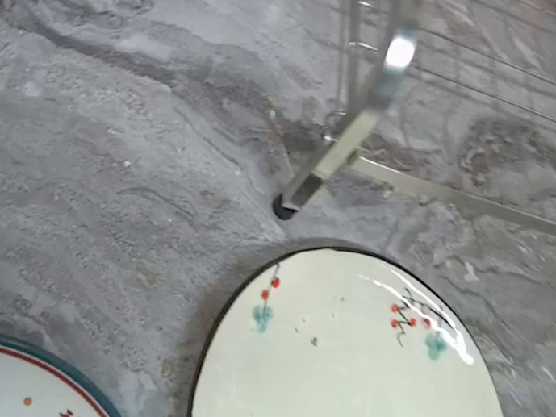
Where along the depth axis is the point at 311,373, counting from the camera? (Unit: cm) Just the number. 32
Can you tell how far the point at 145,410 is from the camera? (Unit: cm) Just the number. 28
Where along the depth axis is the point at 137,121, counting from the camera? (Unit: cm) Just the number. 34
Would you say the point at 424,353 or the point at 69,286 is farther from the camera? point at 424,353
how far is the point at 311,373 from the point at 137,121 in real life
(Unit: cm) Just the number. 18
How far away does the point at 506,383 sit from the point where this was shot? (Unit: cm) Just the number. 38
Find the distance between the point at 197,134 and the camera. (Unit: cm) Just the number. 35
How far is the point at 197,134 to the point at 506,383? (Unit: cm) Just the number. 26
